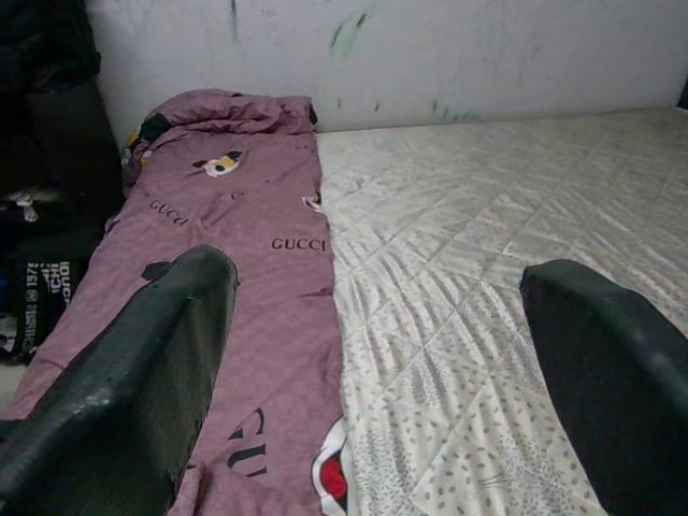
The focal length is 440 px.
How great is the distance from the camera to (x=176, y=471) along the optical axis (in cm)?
7.2

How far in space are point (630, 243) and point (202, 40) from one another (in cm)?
114.2

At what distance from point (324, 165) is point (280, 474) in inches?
32.90

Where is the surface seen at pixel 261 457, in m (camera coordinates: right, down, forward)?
(-0.085, 0.213, 0.458)

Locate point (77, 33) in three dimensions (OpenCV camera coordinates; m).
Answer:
(-0.550, -0.457, 0.913)

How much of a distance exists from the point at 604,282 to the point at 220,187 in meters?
0.974

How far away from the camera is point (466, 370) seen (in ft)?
1.880

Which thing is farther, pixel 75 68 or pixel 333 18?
pixel 333 18

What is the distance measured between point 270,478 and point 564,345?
426 millimetres

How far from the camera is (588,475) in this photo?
7.9 cm

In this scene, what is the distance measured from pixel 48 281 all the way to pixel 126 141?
0.488 m

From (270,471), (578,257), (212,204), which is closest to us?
(270,471)

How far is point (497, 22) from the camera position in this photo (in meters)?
1.279

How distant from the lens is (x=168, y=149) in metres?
1.171

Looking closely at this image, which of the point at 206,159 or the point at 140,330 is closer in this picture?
the point at 140,330

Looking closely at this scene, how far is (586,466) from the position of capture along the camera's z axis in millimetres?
79

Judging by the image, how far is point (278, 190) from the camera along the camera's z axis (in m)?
0.958

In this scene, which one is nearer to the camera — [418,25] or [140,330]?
[140,330]

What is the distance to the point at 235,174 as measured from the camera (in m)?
1.035

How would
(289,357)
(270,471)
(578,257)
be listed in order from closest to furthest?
1. (270,471)
2. (289,357)
3. (578,257)

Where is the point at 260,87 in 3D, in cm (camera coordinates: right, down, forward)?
(-24.0, -48.5, 128.0)

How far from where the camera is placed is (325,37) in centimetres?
123.6

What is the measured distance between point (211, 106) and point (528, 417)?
108.8 cm
